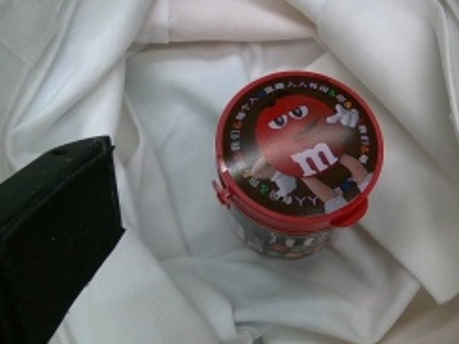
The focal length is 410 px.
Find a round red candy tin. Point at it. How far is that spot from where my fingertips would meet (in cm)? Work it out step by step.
Where the fingertips would meet: at (325, 158), depth ≈ 11.2 cm
Round red candy tin: at (299, 133), depth ≈ 15.6 cm
Ahead = object depth - fingertip depth = 15.6 - 11.2 = 4.4 cm
Right of the fingertips ≈ -0.6 cm
Down from the fingertips ≈ -0.9 cm
Total distance = sqrt(ahead^2 + right^2 + down^2) = sqrt(4.4^2 + (-0.6)^2 + (-0.9)^2) = 4.5 cm
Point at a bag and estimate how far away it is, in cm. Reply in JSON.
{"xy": [140, 17], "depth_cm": 21.8}
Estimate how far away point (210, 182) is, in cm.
23.4
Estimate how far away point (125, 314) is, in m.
0.151
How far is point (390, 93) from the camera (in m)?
0.222
